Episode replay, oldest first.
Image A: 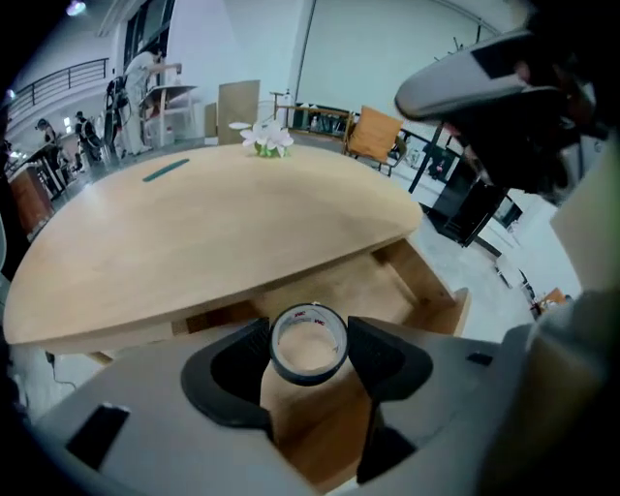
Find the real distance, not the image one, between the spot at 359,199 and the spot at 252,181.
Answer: My estimate is 15.5 cm.
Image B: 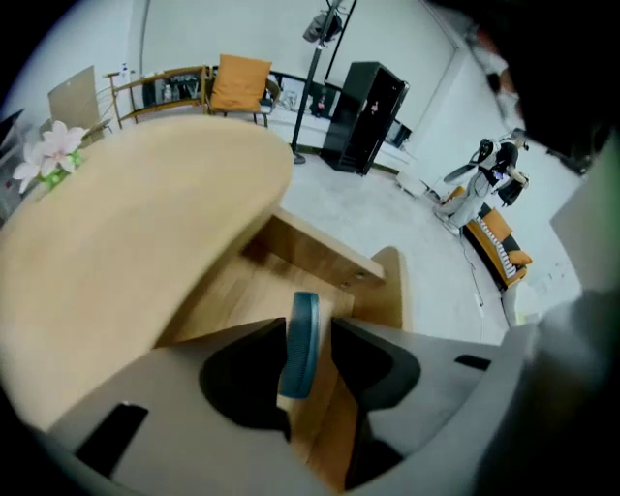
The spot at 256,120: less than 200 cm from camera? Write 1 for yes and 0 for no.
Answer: 1
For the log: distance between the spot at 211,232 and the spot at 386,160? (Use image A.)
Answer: They're about 145.8 cm apart.
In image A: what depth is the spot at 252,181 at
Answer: The depth is 18.7 cm.
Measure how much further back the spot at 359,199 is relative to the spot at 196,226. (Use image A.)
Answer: The gap is 9.1 cm.
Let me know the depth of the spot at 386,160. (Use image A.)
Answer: Its depth is about 108.9 cm.
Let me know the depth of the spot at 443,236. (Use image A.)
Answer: Its depth is about 116.5 cm.
